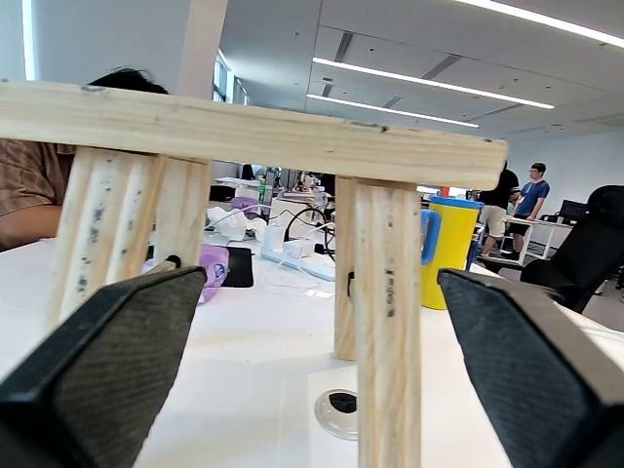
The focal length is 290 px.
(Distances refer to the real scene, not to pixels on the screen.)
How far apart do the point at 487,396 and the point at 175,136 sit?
15.8 centimetres

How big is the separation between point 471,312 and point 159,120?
0.498 ft

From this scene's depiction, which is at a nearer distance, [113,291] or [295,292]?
[113,291]

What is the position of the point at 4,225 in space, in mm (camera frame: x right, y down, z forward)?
(-635, -57, 590)

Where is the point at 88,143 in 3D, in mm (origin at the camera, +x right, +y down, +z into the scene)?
(-109, -53, 141)

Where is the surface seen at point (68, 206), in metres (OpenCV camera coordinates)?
(-0.137, -0.026, 0.163)

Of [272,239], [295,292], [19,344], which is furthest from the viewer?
[272,239]

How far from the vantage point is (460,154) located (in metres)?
0.151

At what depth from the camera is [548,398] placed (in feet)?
0.173

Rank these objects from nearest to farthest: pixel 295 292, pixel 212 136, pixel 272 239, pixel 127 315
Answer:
pixel 127 315 → pixel 212 136 → pixel 295 292 → pixel 272 239

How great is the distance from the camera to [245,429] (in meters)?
0.248

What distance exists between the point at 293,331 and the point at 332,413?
155 mm

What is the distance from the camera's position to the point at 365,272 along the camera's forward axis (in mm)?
169

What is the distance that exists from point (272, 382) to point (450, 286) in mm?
266

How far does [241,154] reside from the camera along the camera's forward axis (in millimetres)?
145

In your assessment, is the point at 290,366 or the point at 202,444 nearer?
the point at 202,444

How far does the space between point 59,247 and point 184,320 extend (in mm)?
135

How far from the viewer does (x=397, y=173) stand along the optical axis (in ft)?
0.497

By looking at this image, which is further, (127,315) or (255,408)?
(255,408)

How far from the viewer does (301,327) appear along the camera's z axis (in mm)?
428

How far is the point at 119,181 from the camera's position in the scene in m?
0.162

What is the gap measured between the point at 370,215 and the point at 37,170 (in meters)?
0.848

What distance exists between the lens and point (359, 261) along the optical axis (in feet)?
0.556
